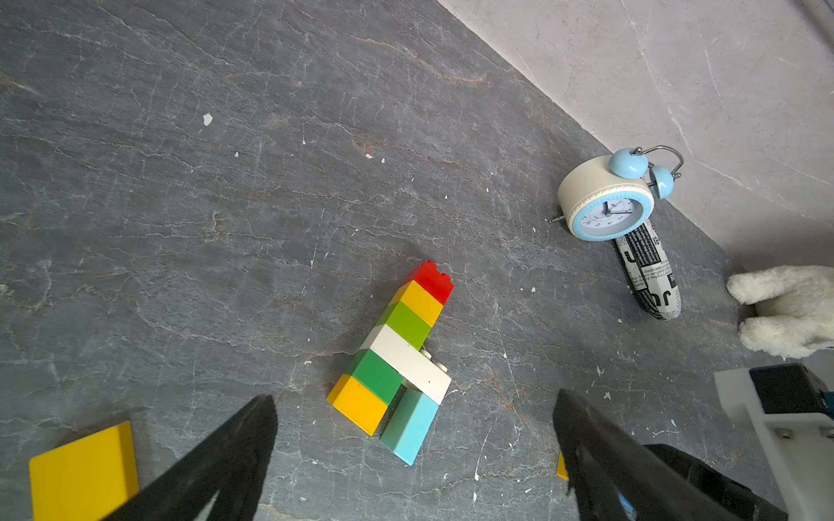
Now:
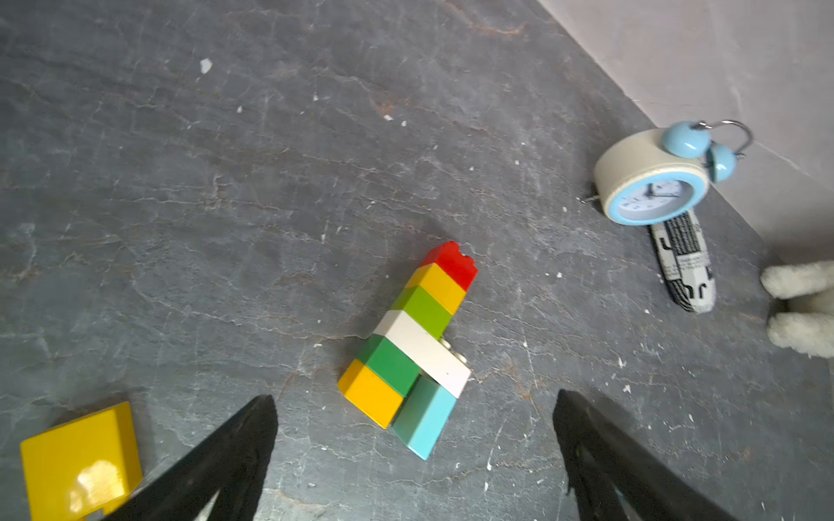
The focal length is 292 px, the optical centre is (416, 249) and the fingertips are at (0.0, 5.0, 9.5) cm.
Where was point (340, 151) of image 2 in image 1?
[326, 187]
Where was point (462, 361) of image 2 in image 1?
[443, 370]
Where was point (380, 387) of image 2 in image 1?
[366, 396]
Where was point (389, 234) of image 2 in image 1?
[372, 258]
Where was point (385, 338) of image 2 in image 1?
[370, 350]
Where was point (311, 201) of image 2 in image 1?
[301, 231]
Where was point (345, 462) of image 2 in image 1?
[336, 475]
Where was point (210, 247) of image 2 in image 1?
[209, 275]
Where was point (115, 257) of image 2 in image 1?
[122, 287]
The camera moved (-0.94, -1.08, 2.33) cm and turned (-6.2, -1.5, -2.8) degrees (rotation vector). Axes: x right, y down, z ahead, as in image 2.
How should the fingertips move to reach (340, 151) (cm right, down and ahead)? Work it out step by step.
In image 1: (326, 187)
Lens distortion: small
Without the rotation = (326, 187) rotated by (6.2, 1.5, 2.8) degrees = (336, 149)
Shift in x = 336 - 340 = -4 px, too small to triangulate
Estimated depth ≈ 22.6 cm
Right of the camera ≈ -5.9 cm
Down from the camera ≈ -7.1 cm
Offset = (right, down, depth) - fingertips = (-5.9, -7.1, 22.6) - (0.0, 5.0, 9.5) = (-5.9, -12.1, 13.1) cm
Between the fingers? no
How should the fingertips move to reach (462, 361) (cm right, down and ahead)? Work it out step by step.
In image 1: (443, 370)
Lens distortion: small
Without the rotation = (443, 370) rotated by (6.2, 1.5, 2.8) degrees = (445, 336)
Shift in y = 336 - 361 = -25 px
Pixels from centre = 336 - 249 = 87 px
Depth = (focal length * move down - pixels from centre * move ahead) / shift = (292 * (-1.08) - 87 * 2.33) / (-25) = (-315.36 - 202.71) / (-25) = -518.07 / (-25) = 20.7 cm
Right of the camera ≈ 3.3 cm
Down from the camera ≈ 7.5 cm
Offset = (right, down, depth) - fingertips = (3.3, 7.5, 20.7) - (0.0, 5.0, 9.5) = (3.3, 2.5, 11.2) cm
Between the fingers? no
